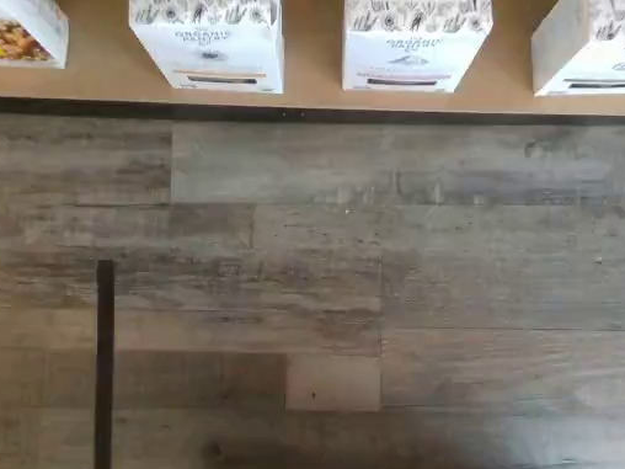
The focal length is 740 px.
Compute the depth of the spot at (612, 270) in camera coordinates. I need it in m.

Around 0.848 m.

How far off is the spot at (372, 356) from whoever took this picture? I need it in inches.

Around 33.1 in.

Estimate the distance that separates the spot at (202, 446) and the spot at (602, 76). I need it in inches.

Around 22.6 in.

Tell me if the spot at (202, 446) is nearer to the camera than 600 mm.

Nope.

